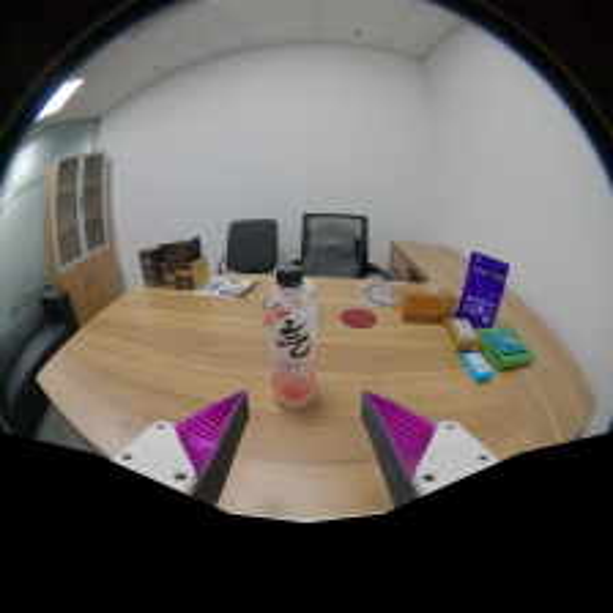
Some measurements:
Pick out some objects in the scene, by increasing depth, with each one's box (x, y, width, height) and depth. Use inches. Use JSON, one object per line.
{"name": "pink plastic bottle", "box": [265, 265, 52, 145], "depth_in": 10.4}
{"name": "blue small packet", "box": [462, 353, 31, 30], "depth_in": 14.9}
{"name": "green packet", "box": [482, 331, 46, 25], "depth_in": 16.3}
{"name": "brown small box", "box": [443, 317, 39, 36], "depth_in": 18.4}
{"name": "purple pouch", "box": [457, 252, 52, 76], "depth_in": 19.2}
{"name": "brown small box", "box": [397, 282, 63, 41], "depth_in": 21.0}
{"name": "red round coaster", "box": [342, 309, 36, 19], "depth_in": 22.8}
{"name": "black box", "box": [159, 235, 44, 28], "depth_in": 26.4}
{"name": "black box", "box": [140, 246, 19, 25], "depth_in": 27.7}
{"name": "brown small box", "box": [161, 257, 47, 33], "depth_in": 27.7}
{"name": "black box", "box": [142, 268, 19, 19], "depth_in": 29.1}
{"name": "wooden cabinet", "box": [389, 241, 41, 41], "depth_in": 47.4}
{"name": "black office chair", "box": [296, 213, 93, 66], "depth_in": 53.0}
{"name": "black office chair", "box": [216, 219, 63, 55], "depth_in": 64.5}

